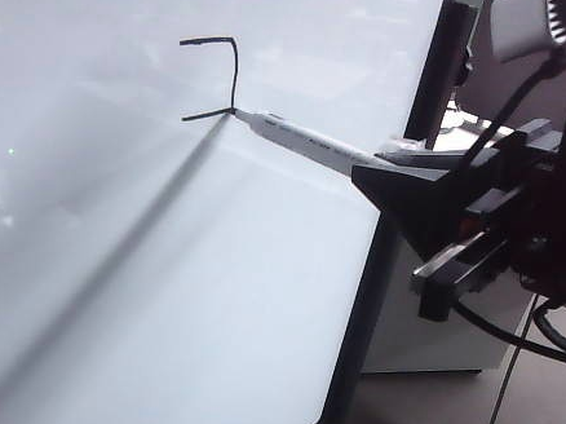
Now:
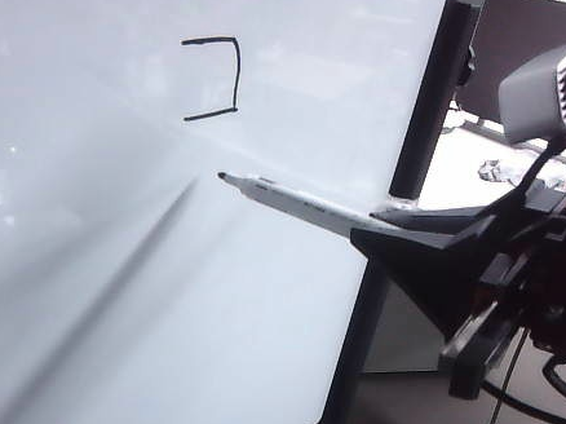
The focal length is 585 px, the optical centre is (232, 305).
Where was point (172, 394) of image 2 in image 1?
[171, 394]
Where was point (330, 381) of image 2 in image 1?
[329, 381]
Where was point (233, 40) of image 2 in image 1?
[231, 40]
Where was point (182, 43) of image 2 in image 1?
[181, 43]
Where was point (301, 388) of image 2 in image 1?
[300, 388]
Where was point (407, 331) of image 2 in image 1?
[407, 331]
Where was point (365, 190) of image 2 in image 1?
hidden
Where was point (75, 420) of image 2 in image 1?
[74, 420]
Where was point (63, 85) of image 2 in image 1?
[62, 85]
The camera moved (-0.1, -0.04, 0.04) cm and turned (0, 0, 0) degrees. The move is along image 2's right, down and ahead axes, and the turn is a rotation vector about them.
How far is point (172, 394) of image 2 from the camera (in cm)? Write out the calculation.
Same point in image 1: (171, 394)
Lens distortion: small
Corrected for the turn = (171, 394) rotated by (0, 0, 0) degrees = (171, 394)
Parallax in x = 171 - 172 = -1 px, too small to triangulate
Depth: about 49.1 cm
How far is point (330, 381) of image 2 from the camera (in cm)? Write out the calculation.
Same point in image 1: (329, 381)
Lens distortion: small
Corrected for the turn = (329, 381) rotated by (0, 0, 0) degrees = (329, 381)
Parallax in x = 329 - 330 = -1 px, too small to triangulate
Depth: about 71.6 cm
